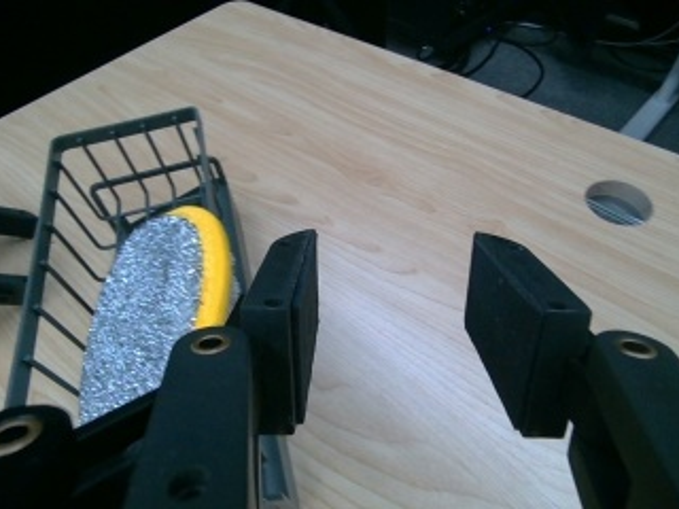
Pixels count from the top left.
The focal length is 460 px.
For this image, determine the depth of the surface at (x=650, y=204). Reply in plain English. I'd estimate 34.9 cm.
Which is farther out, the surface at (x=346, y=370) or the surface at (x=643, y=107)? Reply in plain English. The surface at (x=643, y=107) is more distant.
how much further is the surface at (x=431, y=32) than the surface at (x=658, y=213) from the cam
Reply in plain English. It's 129.9 cm farther away.
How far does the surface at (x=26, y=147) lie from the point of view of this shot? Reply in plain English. The depth is 45.9 cm.
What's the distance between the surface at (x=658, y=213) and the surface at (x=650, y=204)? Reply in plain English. About 1.0 cm, straight-line.
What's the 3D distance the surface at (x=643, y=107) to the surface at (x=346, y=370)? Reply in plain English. I get 152.5 cm.
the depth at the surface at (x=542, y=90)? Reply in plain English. It's 150.8 cm away.
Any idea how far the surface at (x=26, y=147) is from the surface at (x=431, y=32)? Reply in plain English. My estimate is 151.3 cm.
